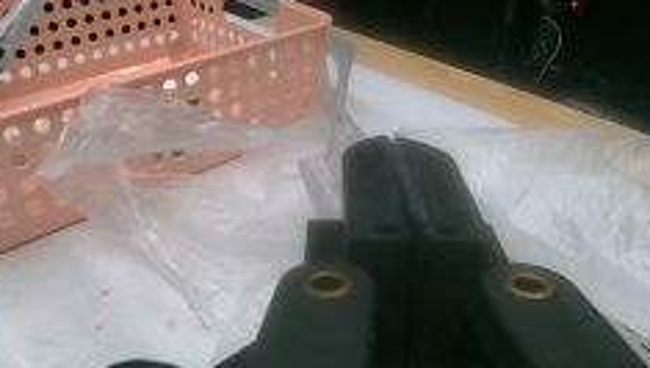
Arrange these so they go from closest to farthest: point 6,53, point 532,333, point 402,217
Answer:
point 532,333
point 402,217
point 6,53

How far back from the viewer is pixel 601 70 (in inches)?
75.14

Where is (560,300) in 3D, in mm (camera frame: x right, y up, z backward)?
(27, -13, -69)

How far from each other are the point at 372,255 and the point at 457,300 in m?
0.013

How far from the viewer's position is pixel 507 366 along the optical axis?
0.064 meters

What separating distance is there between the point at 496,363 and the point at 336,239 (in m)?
0.032

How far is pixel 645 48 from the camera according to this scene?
174.3 cm

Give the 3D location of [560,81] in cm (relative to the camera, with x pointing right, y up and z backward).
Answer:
(77.3, 33.6, -193.8)

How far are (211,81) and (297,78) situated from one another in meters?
0.071

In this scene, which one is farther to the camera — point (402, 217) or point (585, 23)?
point (585, 23)

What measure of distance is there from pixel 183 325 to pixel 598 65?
1.939m

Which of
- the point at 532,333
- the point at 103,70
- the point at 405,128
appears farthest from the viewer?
the point at 103,70

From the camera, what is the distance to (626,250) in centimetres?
31.3

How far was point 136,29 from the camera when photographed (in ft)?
1.773

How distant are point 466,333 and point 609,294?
9.78 inches

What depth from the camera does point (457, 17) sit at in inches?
61.63

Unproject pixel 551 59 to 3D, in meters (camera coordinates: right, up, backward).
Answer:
(0.748, 0.410, -1.942)

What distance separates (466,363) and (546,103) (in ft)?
1.578

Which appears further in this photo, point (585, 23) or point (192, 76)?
point (585, 23)

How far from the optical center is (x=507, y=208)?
0.358 metres

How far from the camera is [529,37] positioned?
6.255ft

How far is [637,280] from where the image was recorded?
29.7 cm
